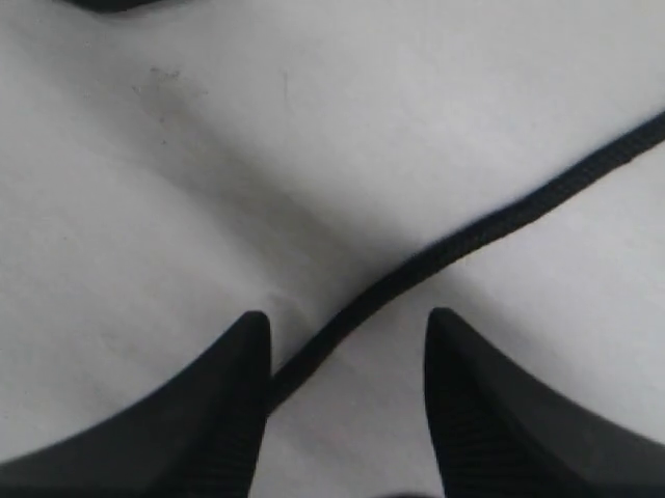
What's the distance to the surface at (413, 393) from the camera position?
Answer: 5.9 inches
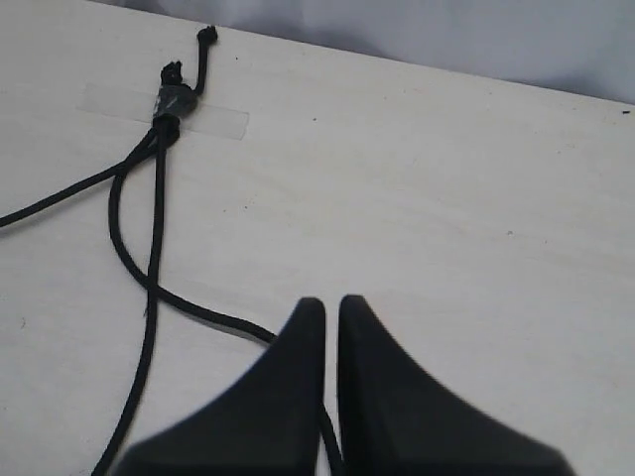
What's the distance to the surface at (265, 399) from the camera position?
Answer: 2.8 inches
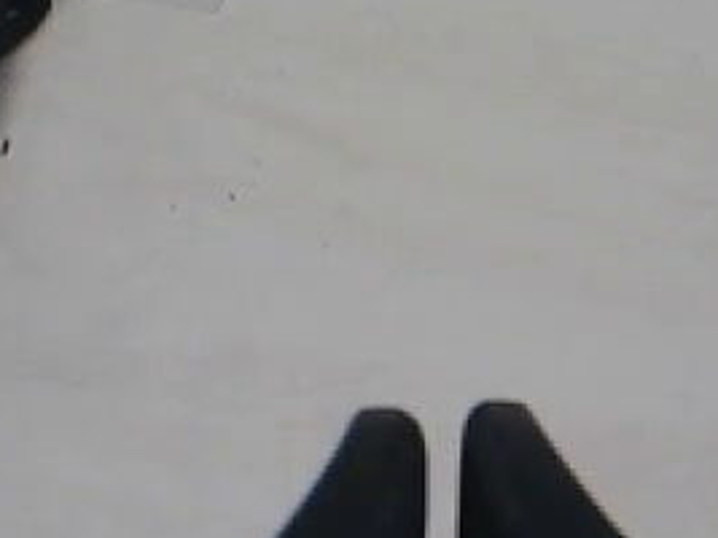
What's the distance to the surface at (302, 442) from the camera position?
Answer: 13.1 inches
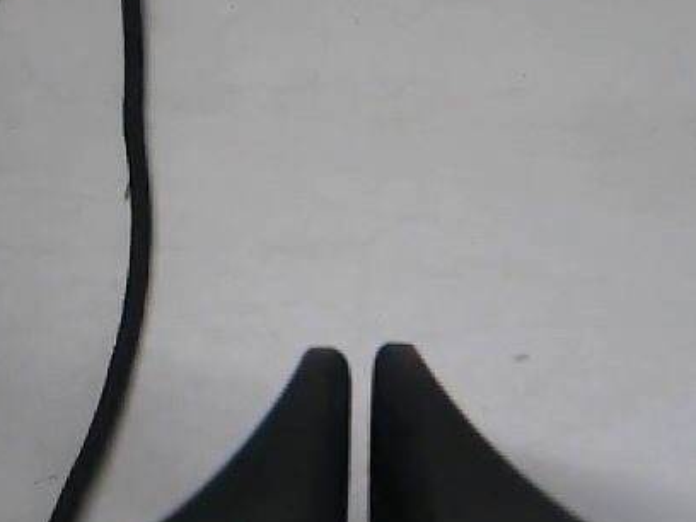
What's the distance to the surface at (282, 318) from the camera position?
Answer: 10.5 inches
